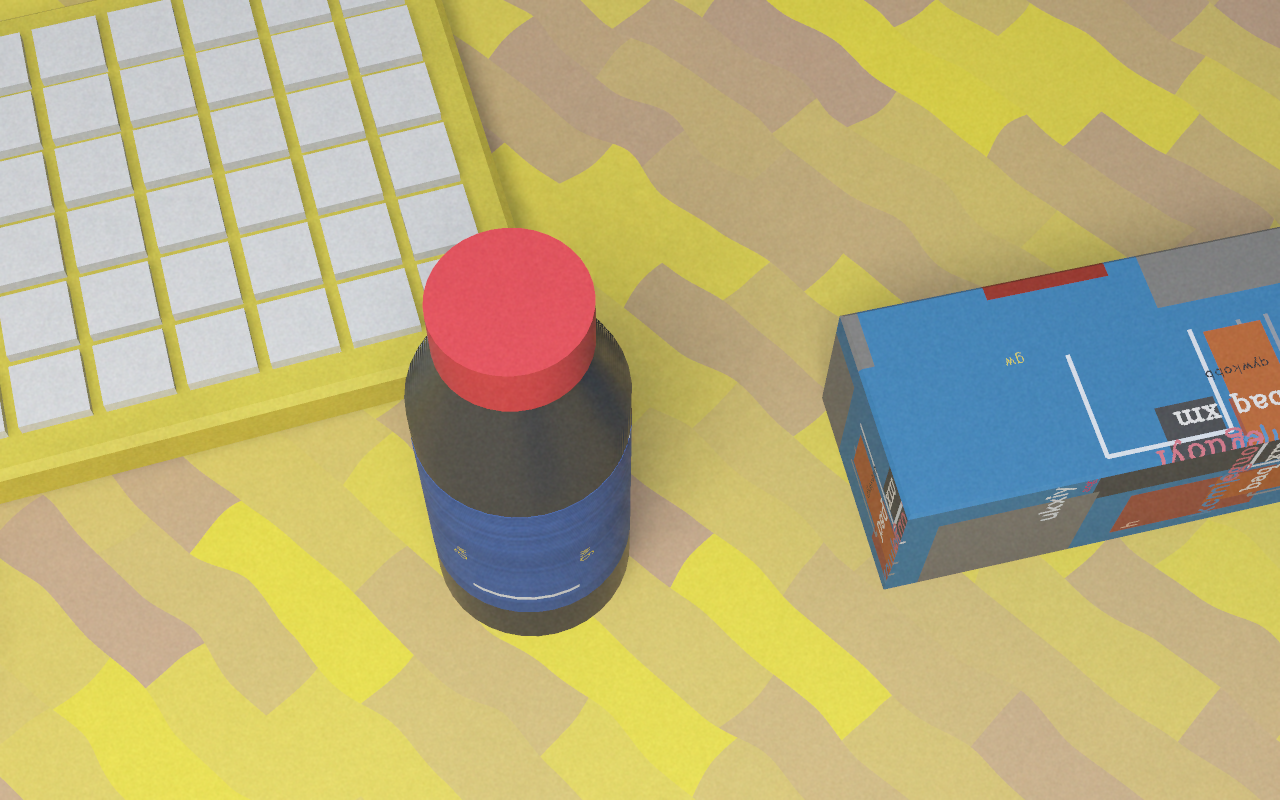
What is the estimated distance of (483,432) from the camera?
0.326 m

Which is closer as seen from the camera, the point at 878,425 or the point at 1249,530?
the point at 878,425

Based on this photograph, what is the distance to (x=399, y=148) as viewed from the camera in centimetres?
44.1

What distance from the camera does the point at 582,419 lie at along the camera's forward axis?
1.083ft

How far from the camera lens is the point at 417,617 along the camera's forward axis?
40.4 centimetres

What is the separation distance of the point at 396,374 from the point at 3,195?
0.349ft

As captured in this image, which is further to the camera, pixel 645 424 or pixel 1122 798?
pixel 645 424

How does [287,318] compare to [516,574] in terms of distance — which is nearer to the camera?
[516,574]

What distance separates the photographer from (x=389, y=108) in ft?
1.466

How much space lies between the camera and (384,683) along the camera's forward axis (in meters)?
0.396

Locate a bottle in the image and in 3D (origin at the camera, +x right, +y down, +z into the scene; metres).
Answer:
[522,433], at (-0.021, 0.006, 0.326)

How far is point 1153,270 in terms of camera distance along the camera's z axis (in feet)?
1.314

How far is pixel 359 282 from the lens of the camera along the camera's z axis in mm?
424

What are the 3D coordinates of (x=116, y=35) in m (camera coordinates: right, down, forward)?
(-0.131, -0.091, 0.456)

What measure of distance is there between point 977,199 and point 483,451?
0.593 feet

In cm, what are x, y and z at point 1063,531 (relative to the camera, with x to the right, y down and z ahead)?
(9.3, 2.9, 40.1)

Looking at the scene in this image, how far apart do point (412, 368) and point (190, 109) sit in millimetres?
141
